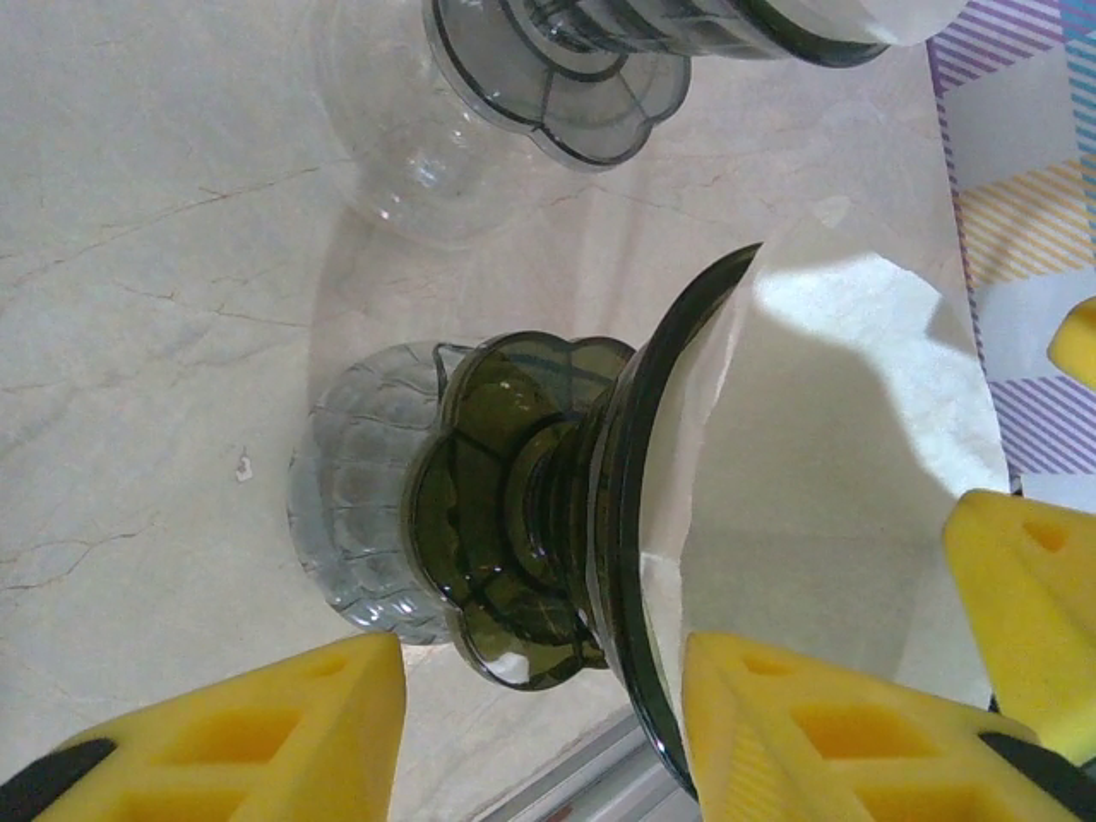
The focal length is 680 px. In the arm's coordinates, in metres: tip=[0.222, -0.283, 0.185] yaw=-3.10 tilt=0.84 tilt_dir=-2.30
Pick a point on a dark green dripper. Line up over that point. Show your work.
Dark green dripper: pixel (531, 497)
Spot straight below the gripper: (237, 563)
Gap right in the image ≈ 0.044 m
Gap up in the image ≈ 0.022 m
Image right, in the arm's axes = (cos(yaw), sin(yaw)) = (cos(-3.10), sin(-3.10)) = (-0.999, -0.042)
Image up, in the arm's axes = (-sin(yaw), cos(yaw)) = (0.042, -0.999)
Move = gap right * image right + gap up * image up = 0.044 * (-0.999, -0.042) + 0.022 * (0.042, -0.999) = (-0.043, -0.024) m
New position = tip + move = (0.222, -0.283) + (-0.043, -0.024) = (0.179, -0.307) m
Length of the move = sqrt((-0.043)^2 + (-0.024)^2) = 0.049 m
Lined up already (within 0.02 m)? 0.049 >= 0.02, so no
